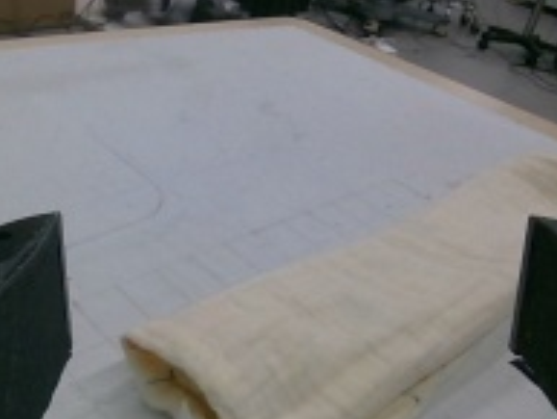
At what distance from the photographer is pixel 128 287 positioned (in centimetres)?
24.9

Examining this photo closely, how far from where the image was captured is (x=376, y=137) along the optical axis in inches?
17.15

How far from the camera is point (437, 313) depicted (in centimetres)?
24.5

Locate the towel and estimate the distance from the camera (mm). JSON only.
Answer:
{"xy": [370, 322], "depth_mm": 231}

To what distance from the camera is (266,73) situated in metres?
0.505

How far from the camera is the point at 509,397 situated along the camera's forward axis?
243mm

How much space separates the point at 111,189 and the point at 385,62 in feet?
1.372

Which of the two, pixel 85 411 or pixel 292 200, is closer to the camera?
pixel 85 411

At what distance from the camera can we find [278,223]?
31.5 cm

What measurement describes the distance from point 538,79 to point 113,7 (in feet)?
7.039

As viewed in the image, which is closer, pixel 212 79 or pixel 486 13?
pixel 212 79

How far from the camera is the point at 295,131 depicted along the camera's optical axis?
41.8 centimetres

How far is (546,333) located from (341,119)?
362 millimetres

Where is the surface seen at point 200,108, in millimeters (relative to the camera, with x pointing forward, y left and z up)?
(417, 53, 67)

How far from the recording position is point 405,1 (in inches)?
145.54

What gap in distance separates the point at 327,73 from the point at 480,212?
0.242 metres

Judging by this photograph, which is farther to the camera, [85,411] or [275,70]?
[275,70]

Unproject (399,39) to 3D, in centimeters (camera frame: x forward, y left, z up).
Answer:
(347.2, -64.9, 92.2)
